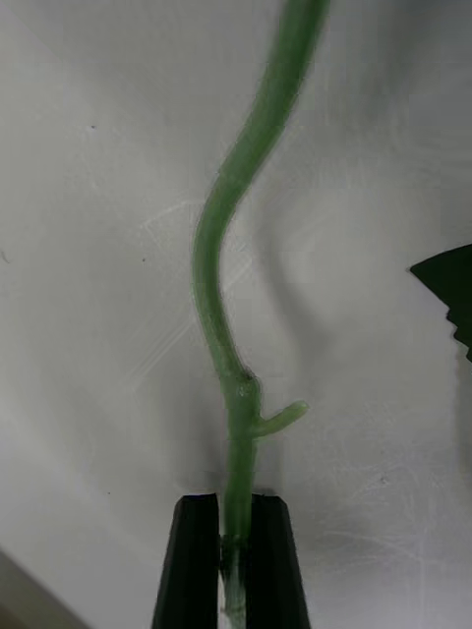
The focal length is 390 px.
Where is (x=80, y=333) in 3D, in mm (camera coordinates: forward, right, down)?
(96, -38, 5)

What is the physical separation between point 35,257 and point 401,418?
0.094 m

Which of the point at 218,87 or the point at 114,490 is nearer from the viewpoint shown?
the point at 218,87

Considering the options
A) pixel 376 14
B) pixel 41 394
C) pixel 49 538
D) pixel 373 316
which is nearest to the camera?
pixel 376 14

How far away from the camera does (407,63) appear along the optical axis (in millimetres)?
64

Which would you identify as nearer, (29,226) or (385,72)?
(385,72)

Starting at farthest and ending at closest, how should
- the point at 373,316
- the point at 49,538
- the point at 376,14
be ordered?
the point at 49,538 > the point at 373,316 > the point at 376,14

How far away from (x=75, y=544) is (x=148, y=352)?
8.6 centimetres

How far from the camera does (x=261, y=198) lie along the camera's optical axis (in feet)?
0.251

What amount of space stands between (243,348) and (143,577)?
0.100 m

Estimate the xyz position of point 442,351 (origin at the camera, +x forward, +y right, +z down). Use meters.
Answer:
(0.083, 0.045, 0.008)

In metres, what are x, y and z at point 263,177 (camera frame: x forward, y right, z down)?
(0.075, 0.006, -0.027)

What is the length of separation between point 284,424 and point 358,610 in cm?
7.7

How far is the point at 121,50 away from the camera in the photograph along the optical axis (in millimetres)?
70

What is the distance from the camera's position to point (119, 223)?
83 millimetres

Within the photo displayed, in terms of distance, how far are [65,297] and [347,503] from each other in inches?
3.62

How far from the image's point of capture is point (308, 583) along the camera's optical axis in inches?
4.76

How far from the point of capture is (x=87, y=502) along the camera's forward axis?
0.122 m

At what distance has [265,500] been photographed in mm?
105

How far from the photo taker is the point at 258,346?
90 millimetres

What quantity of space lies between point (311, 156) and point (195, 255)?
3.1 centimetres

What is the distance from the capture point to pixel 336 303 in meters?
0.083

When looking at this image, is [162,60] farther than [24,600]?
No
